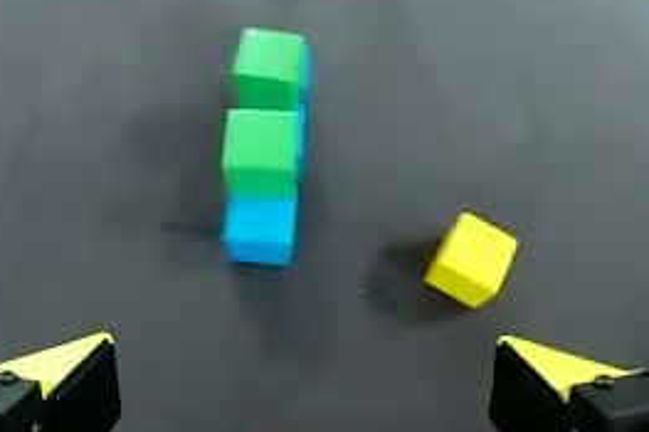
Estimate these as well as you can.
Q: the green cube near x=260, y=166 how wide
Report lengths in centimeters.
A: 3.1 cm.
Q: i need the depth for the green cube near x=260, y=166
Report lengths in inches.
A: 8.5 in.
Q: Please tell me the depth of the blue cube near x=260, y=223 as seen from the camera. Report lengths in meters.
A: 0.235 m.
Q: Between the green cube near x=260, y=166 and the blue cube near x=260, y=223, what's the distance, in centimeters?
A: 3.2 cm.
